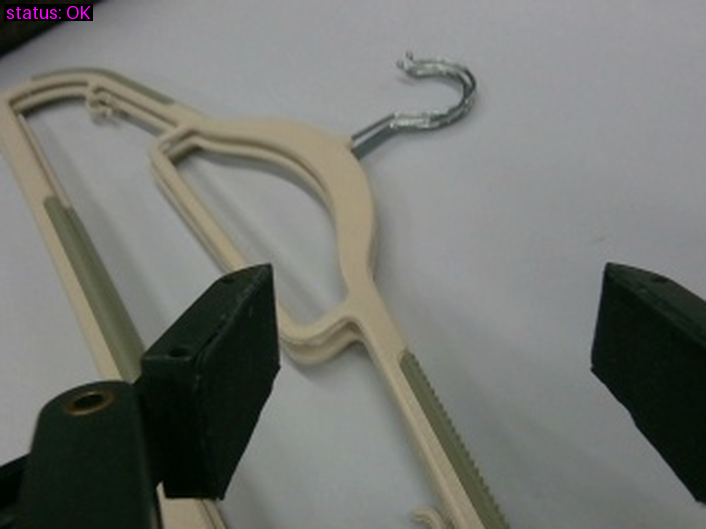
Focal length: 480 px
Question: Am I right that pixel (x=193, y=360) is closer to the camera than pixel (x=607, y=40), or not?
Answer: yes

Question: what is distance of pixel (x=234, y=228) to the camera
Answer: roughly 22.2 cm

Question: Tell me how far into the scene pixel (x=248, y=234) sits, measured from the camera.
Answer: roughly 21.7 cm

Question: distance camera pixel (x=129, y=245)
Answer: roughly 23.0 cm

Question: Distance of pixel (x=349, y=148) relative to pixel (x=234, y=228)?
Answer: roughly 6.4 cm

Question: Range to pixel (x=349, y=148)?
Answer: roughly 22.5 cm

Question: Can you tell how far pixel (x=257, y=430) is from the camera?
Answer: roughly 16.4 cm

